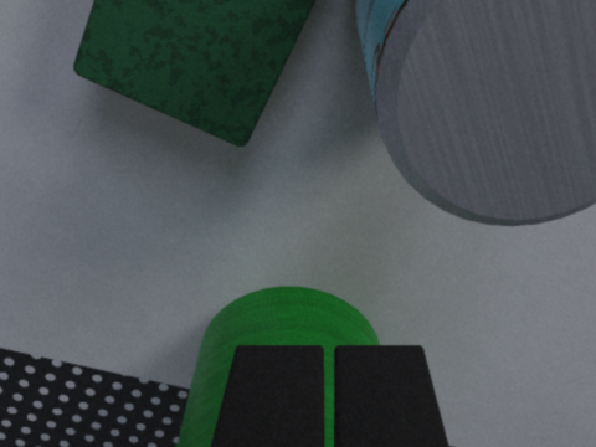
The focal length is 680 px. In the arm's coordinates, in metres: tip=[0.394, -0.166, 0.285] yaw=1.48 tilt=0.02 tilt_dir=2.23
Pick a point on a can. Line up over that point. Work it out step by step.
Can: at (524, 98)
Where the gripper would land: (320, 8)
Gap right in the image ≈ 0.042 m
Gap up in the image ≈ 0.007 m, after correcting for the viewing angle (in raw pixels, the point is below the landing spot)
Image right, in the arm's axes = (cos(yaw), sin(yaw)) = (cos(1.48), sin(1.48)) = (0.091, 0.996)
Image up, in the arm's axes = (-sin(yaw), cos(yaw)) = (-0.996, 0.091)
Move = gap right · image right + gap up · image up = 0.042 · (0.091, 0.996) + 0.007 · (-0.996, 0.091) = (-0.003, 0.042) m
New position = tip + move = (0.394, -0.166) + (-0.003, 0.042) = (0.391, -0.124) m
Length of the move = √((-0.003)² + 0.042²) = 0.042 m
Lined up to begin with (within 0.02 m)? 0.042 ≥ 0.02, so no
